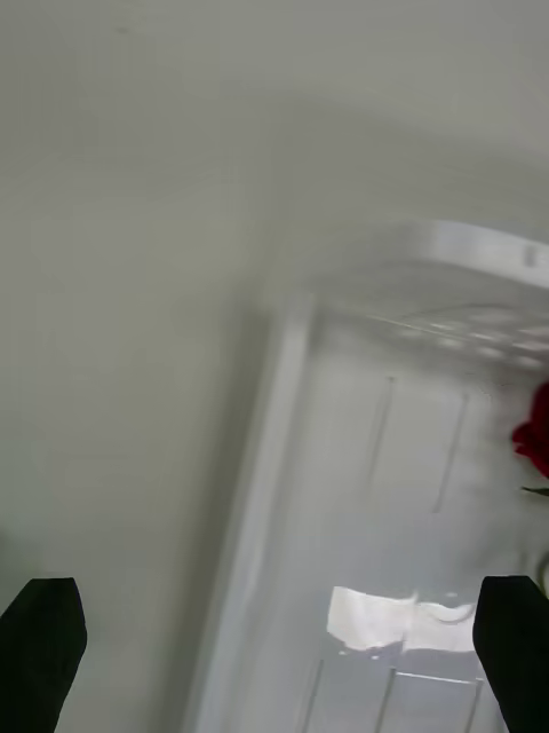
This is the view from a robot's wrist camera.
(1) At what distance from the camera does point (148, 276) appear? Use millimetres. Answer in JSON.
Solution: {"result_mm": 253}
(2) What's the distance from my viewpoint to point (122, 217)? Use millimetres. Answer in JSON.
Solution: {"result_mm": 248}
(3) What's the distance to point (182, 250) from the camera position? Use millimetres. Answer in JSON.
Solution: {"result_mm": 253}
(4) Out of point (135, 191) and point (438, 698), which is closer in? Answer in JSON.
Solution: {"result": "point (135, 191)"}
